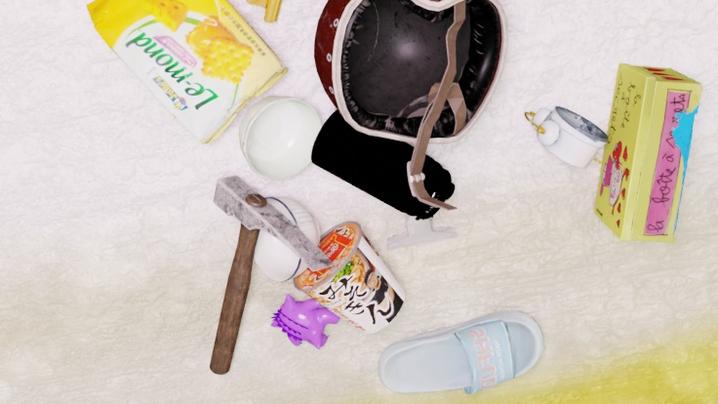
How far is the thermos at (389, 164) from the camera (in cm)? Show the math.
Edge pixels: (319, 130), (448, 199)
True size across the line of sight ≈ 19.7 cm
Apparent size = √((448 − 319)² + (199 − 130)²) = 146 px
Focal length ≈ 900 px
Depth = focal length × true size ÷ apparent size = 900 × 19.7 ÷ 146 = 121.4 cm
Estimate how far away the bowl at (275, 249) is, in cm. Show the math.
Edge pixels: (296, 200), (278, 282)
True size across the line of sight ≈ 11.6 cm
Apparent size = √((296 − 278)² + (282 − 200)²) = 84 px
Depth = focal length × true size ÷ apparent size = 900 × 11.6 ÷ 84 = 124.3 cm
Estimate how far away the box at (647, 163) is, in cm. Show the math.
Edge pixels: (662, 67), (630, 240)
True size across the line of sight ≈ 23.3 cm
Apparent size = √((662 − 630)² + (240 − 67)²) = 176 px
Depth = focal length × true size ÷ apparent size = 900 × 23.3 ÷ 176 = 119.1 cm
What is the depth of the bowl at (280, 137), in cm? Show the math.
Edge pixels: (280, 96), (280, 179)
True size across the line of sight ≈ 11.4 cm
Apparent size = 179 − 96 = 83 px
Depth = focal length × true size ÷ apparent size = 900 × 11.4 ÷ 83 = 123.6 cm
